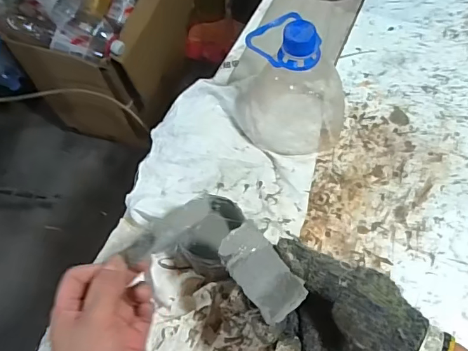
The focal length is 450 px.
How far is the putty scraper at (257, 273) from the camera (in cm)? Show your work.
Edges: (228, 234), (293, 311)
Actual size: about 7.1 cm
Size in pixels = sqrt((293 - 228)^2 + (311 - 234)^2) = 101 px
Distance from the camera = focal length * actual size / size in pixels = 450 * 7.1 / 101 = 31.6 cm
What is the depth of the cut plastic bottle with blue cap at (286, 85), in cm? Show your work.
Edges: (292, 12), (292, 155)
Actual size: about 14.5 cm
Size in pixels = 155 - 12 = 143 px
Distance from the camera = focal length * actual size / size in pixels = 450 * 14.5 / 143 = 45.6 cm
